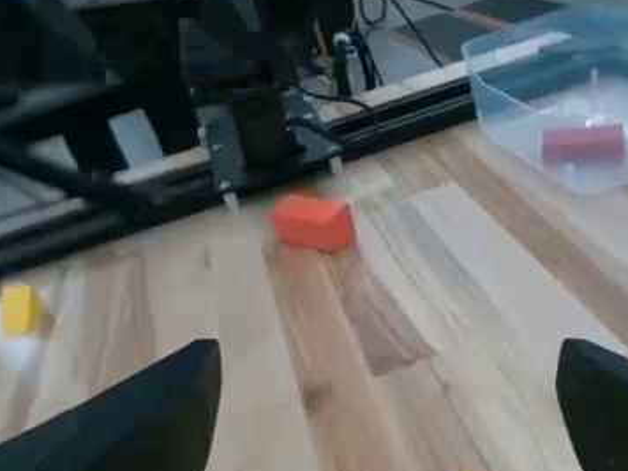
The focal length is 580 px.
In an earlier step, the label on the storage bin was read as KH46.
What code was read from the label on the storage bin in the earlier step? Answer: The code read from the storage bin's label was KH46.
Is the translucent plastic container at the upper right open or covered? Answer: Open at the top
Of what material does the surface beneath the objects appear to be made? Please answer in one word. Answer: Wood
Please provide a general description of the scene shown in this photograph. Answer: An orange-red block rests on a wooden surface near a dark mechanical assembly mounted along a black rail, with a yellow block at the left edge. A translucent plastic container holding a pinkish-red object is at the upper right. Two dark gripper fingers extend into the view from the lower left and right edges.
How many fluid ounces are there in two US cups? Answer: There are 16 US fluid ounces in two US cups.
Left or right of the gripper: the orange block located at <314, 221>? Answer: left
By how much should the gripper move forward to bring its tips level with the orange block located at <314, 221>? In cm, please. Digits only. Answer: 32.8
